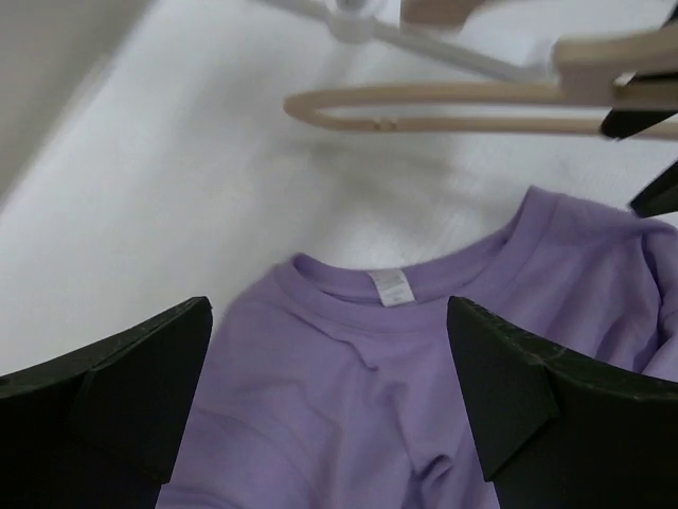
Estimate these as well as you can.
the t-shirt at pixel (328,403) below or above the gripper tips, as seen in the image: below
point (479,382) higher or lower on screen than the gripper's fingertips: lower
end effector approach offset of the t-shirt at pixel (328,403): 33mm
